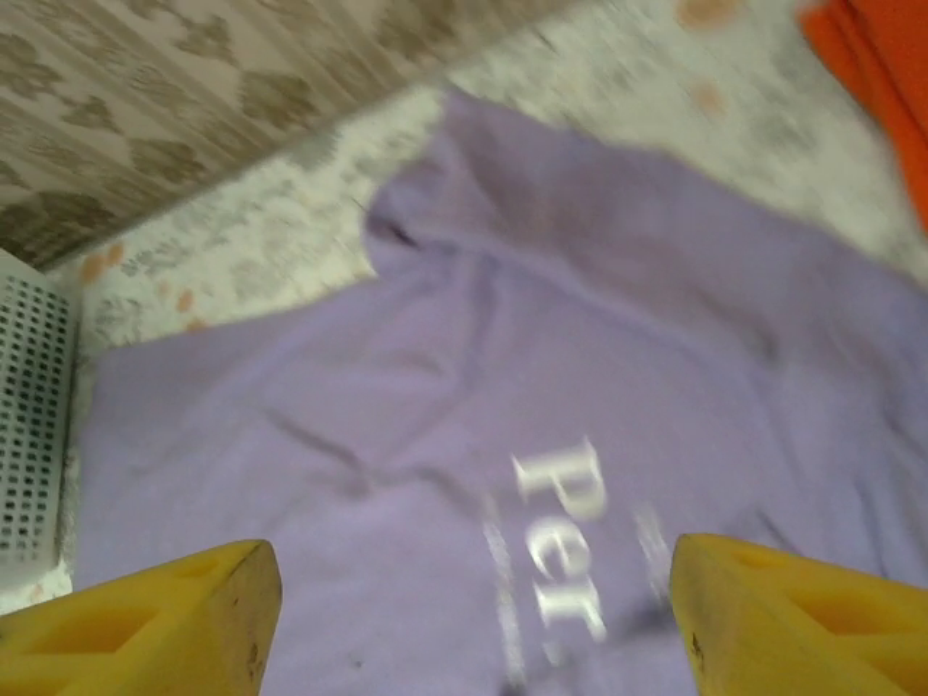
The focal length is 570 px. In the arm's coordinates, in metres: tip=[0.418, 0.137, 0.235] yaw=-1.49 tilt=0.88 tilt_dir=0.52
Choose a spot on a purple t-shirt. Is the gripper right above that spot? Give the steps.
Purple t-shirt: at (601, 358)
Spot straight below the gripper: (676, 545)
Offset right in the image ≈ -0.028 m
Offset up in the image ≈ 0.101 m
Image right, in the arm's axes = (cos(yaw), sin(yaw)) = (cos(-1.49), sin(-1.49)) = (0.081, -0.997)
Image up, in the arm's axes = (-sin(yaw), cos(yaw)) = (0.997, 0.081)
Move = offset right × image right + offset up × image up = -0.028 × (0.081, -0.997) + 0.101 × (0.997, 0.081) = (0.098, 0.036) m
Target = tip + move = (0.418, 0.137) + (0.098, 0.036) = (0.516, 0.173) m
Distance to move = √(0.098² + 0.036²) = 0.104 m
Lined up (within 0.02 m)? 0.104 ≥ 0.02, so no
